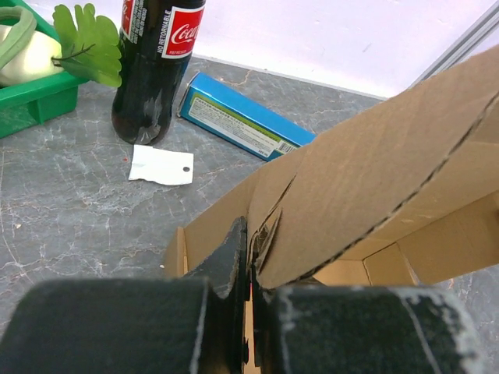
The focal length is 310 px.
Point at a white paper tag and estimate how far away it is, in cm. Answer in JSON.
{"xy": [167, 167], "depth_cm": 34.4}
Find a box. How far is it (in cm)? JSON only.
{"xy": [212, 105], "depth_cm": 38.0}
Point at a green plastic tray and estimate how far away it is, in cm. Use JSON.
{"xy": [32, 103], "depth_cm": 27.8}
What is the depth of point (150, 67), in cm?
26.7
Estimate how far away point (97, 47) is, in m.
0.250
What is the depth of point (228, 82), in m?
0.488
